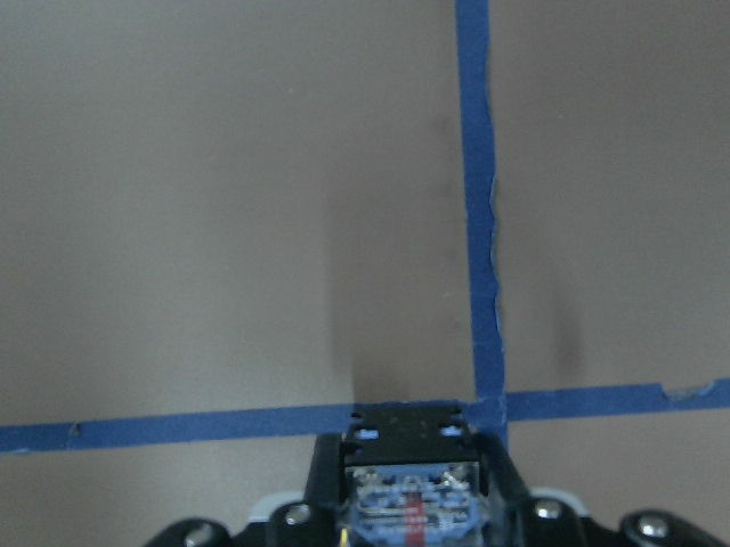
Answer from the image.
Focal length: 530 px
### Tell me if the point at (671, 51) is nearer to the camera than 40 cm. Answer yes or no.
Yes.

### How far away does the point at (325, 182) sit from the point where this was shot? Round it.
17 cm.

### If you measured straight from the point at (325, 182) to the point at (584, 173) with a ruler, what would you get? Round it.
8 cm.

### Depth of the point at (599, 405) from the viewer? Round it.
17 cm.

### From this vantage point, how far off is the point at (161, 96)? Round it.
17 cm.

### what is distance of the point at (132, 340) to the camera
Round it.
17 cm.

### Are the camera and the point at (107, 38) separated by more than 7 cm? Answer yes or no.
Yes.

